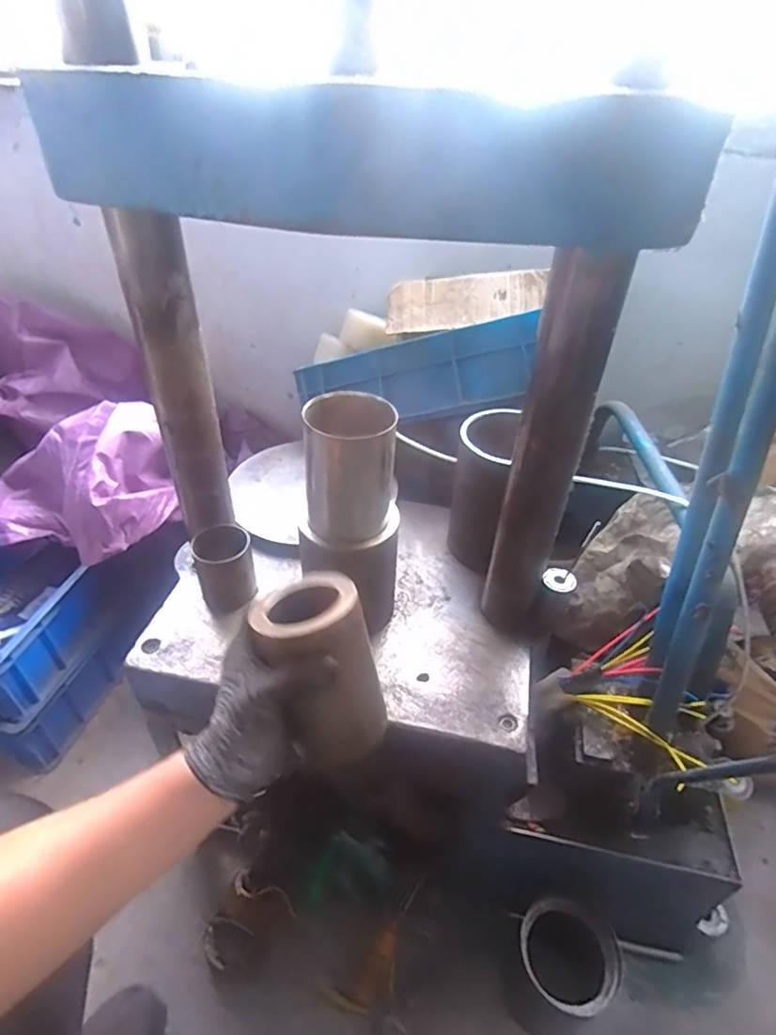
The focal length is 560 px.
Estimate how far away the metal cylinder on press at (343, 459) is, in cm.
58.9
